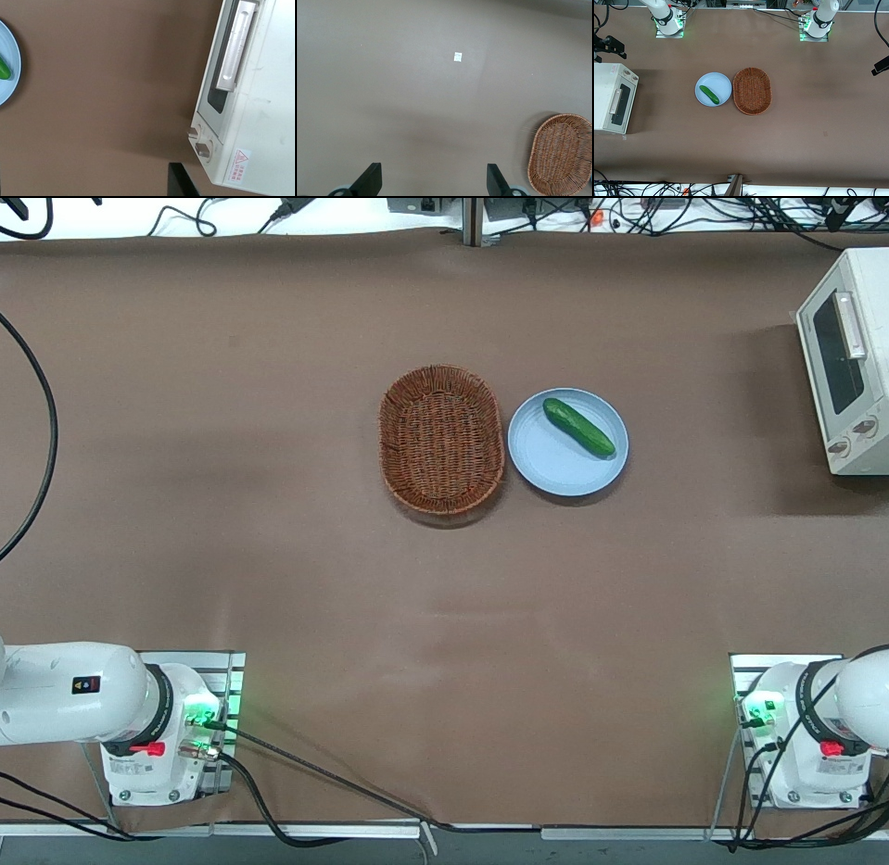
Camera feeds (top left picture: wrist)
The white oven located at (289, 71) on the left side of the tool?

no

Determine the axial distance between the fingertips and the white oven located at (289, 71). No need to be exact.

roughly 24 centimeters

